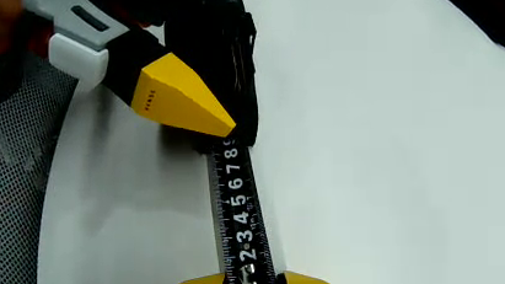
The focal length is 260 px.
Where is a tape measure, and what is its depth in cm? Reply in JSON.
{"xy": [250, 274], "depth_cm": 10.5}
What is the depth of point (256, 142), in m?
0.169
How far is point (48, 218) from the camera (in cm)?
14.5
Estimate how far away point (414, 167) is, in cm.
15.3
